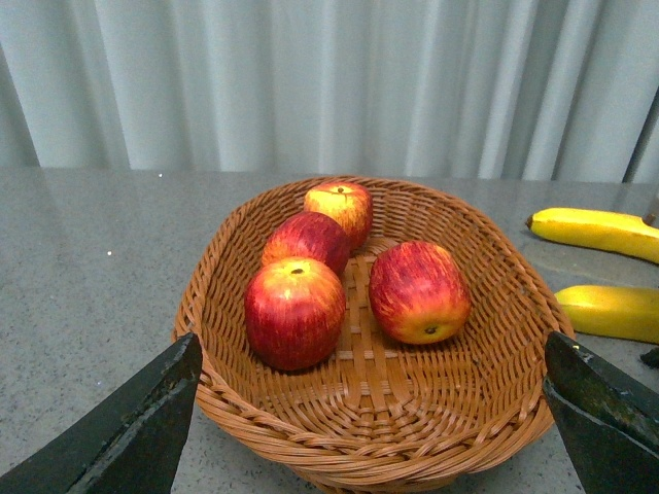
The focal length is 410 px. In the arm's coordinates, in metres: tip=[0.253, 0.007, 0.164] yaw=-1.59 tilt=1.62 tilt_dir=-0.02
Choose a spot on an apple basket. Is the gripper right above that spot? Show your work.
Apple basket: at (494, 433)
Spot straight below the gripper: below the picture
Offset right in the picture ≈ 0.064 m
Offset up in the picture ≈ 0.038 m
Picture right, in the arm's axes = (cos(yaw), sin(yaw)) = (cos(-1.59), sin(-1.59)) = (-0.019, -1.000)
Picture up, in the arm's axes = (-sin(yaw), cos(yaw)) = (1.000, -0.019)
Move = offset right × picture right + offset up × picture up = 0.064 × (-0.019, -1.000) + 0.038 × (1.000, -0.019) = (0.037, -0.065) m
Goal = tip + move = (0.253, 0.007) + (0.037, -0.065) = (0.290, -0.058) m
Length of the move = √(0.037² + (-0.065)²) = 0.075 m
Lined up (within 0.02 m)? 0.075 ≥ 0.02, so no
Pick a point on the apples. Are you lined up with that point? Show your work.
Apples: at (296, 312)
Spot straight below the gripper: below the picture
Offset right in the picture ≈ -0.026 m
Offset up in the picture ≈ 0.126 m
Picture right, in the arm's axes = (cos(yaw), sin(yaw)) = (cos(-1.59), sin(-1.59)) = (-0.019, -1.000)
Picture up, in the arm's axes = (-sin(yaw), cos(yaw)) = (1.000, -0.019)
Move = offset right × picture right + offset up × picture up = -0.026 × (-0.019, -1.000) + 0.126 × (1.000, -0.019) = (0.126, 0.024) m
Goal = tip + move = (0.253, 0.007) + (0.126, 0.024) = (0.379, 0.031) m
Length of the move = √(0.126² + 0.024²) = 0.128 m
Lined up (within 0.02 m)? 0.128 ≥ 0.02, so no
